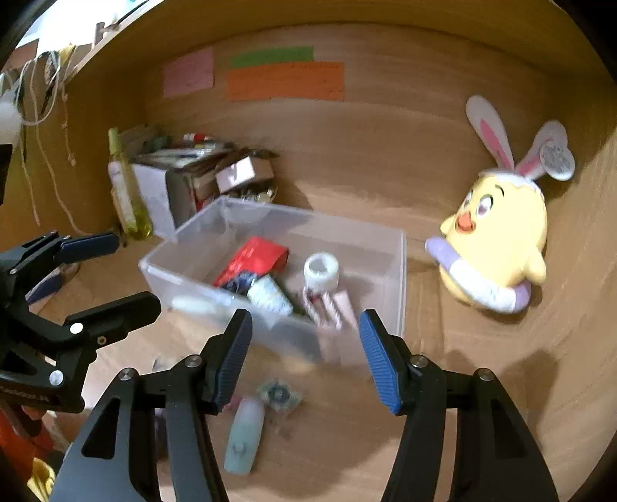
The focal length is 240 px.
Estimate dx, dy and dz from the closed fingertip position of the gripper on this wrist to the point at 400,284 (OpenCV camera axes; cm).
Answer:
(8.5, -1.2, 7.2)

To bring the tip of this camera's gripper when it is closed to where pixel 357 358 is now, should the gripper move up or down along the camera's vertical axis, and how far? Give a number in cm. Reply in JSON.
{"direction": "down", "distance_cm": 4.8}

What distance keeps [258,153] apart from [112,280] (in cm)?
31.7

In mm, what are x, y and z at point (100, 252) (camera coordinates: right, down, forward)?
(-164, -4, 140)

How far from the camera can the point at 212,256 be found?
325 mm

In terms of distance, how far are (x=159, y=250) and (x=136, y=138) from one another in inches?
13.14

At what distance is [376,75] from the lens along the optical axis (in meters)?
0.253

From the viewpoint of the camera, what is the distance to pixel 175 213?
34.0cm

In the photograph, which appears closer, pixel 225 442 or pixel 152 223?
pixel 225 442

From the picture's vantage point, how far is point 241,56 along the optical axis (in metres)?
0.287

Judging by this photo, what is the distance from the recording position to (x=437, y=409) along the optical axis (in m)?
0.050

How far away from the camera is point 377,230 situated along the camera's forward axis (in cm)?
27.5

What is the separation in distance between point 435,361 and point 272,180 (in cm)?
37.6

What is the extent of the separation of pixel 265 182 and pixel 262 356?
0.287 m

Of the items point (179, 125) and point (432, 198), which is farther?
point (179, 125)

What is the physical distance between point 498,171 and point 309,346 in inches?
11.66

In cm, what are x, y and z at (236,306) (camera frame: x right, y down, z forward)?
(-5.4, 4.0, 18.6)

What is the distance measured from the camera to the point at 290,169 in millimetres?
393

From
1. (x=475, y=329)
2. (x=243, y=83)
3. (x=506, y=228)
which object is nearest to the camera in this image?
(x=506, y=228)

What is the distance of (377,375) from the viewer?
0.086 m

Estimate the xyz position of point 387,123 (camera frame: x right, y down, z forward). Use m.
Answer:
(0.121, -0.194, 0.293)

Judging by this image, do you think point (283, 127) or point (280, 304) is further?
point (283, 127)

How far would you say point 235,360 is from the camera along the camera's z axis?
0.086 meters

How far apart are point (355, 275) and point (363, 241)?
0.168 feet

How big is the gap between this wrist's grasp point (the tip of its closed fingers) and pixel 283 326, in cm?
5.8

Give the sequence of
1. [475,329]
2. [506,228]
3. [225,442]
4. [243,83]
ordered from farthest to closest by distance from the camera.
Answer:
[243,83] → [475,329] → [506,228] → [225,442]

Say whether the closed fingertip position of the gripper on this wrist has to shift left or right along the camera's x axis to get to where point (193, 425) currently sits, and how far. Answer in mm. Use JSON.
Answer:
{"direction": "left", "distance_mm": 30}
